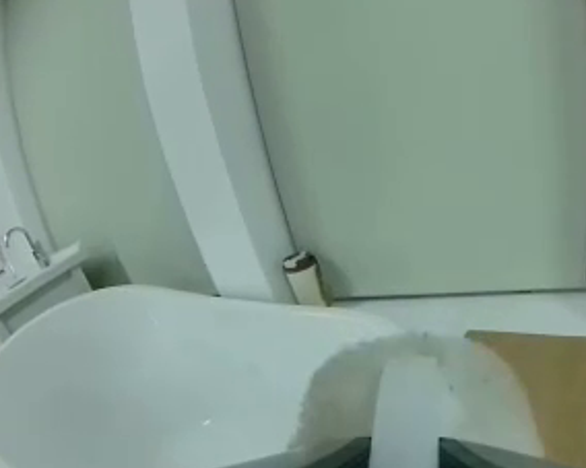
The tub at (135, 378) to the spot at (461, 120), how far? Use millimeters. Roughly is fine. 1219 millimeters.
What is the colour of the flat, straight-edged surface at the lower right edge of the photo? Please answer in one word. Brown
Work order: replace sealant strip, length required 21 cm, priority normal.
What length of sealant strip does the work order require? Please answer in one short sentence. The work order requires 21 cm of sealant strip.
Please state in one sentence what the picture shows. The picture shows a tilted view of a white bathtub in front of pale green wall panels, with a tap visible at the left and a brown surface at the lower right.
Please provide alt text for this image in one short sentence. A white bathtub stands beside a pale green wall, seen at a tilt.
Does the tub at (135, 378) fall at a range of less than 410 millimeters from the camera? Nope.
